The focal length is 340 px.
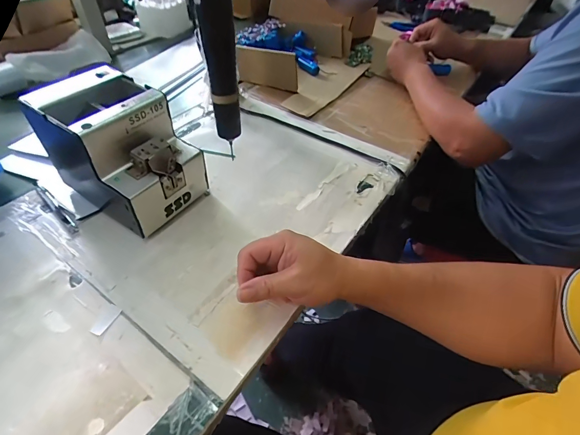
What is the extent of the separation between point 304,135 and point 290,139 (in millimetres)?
30

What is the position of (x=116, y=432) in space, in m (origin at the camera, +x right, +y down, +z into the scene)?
(-0.157, 0.196, 0.306)

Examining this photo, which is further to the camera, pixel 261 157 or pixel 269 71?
pixel 269 71

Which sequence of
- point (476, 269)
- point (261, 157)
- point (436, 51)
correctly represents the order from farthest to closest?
point (436, 51) → point (261, 157) → point (476, 269)

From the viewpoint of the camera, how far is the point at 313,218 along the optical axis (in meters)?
0.49

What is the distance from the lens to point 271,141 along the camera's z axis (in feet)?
2.07

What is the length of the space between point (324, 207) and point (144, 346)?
29.5cm

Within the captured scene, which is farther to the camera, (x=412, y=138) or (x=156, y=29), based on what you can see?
(x=156, y=29)

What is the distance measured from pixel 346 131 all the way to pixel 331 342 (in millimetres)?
391

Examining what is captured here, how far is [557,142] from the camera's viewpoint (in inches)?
19.94

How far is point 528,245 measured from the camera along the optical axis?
0.69m

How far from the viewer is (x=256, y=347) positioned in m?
0.36

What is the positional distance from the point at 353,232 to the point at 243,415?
743 millimetres

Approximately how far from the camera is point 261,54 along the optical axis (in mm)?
728

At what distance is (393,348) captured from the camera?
54.5 centimetres

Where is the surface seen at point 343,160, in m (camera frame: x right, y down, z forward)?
(0.093, -0.098, 0.584)

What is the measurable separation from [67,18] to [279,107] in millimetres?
691

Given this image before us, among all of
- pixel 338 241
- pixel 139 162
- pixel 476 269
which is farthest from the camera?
pixel 338 241

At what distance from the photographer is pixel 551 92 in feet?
1.59

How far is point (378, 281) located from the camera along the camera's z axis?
0.36 m

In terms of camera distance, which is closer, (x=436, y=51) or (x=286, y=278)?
(x=286, y=278)

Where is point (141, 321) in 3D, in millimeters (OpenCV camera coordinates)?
(-168, 117, 380)

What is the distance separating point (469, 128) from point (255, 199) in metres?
0.39
